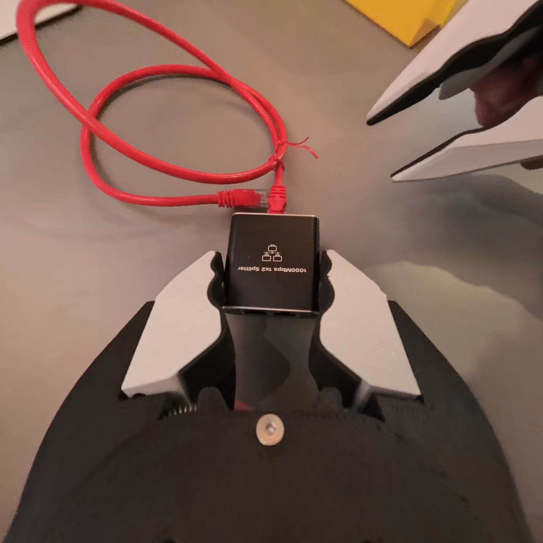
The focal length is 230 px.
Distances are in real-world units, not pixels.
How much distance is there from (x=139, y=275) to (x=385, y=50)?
315 mm

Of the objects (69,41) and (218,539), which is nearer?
(218,539)

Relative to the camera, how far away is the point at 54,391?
0.133 m

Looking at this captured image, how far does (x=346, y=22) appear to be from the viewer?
23.8 cm

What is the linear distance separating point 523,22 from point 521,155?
0.155 feet

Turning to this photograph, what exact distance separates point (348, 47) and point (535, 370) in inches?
12.59

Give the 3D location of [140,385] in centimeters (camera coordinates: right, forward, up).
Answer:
(-3.5, 6.1, -3.1)

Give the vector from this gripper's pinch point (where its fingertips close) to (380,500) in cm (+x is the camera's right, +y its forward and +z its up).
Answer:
(1.9, -10.3, -5.1)

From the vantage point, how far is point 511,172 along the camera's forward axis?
0.203 meters

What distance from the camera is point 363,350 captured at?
0.070m

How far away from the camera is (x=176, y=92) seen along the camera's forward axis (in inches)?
7.74

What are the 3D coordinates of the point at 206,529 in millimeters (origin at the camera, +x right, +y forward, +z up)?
(-11, 37, -42)

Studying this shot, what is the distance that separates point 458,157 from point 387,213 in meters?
0.087

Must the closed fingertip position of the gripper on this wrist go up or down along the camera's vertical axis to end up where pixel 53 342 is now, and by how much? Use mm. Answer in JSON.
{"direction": "down", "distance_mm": 54}

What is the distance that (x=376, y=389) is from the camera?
6.0cm

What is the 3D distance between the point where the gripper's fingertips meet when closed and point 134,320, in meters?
0.084

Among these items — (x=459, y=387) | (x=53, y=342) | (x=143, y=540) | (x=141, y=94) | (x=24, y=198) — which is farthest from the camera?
(x=141, y=94)

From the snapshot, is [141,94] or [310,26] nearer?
[141,94]

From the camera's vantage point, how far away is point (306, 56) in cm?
22.1

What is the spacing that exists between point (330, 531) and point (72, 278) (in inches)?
7.29

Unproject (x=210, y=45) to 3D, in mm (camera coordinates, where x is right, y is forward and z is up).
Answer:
(-57, 214, 212)

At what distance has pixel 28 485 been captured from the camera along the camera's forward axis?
4.5 cm

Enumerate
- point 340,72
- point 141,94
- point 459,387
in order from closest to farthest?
point 459,387 → point 141,94 → point 340,72

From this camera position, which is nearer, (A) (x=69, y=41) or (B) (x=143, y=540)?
(B) (x=143, y=540)

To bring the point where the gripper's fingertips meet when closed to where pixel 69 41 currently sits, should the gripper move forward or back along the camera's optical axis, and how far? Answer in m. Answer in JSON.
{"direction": "forward", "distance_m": 0.058}

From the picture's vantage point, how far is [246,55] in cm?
21.4

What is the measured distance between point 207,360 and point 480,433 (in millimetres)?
69
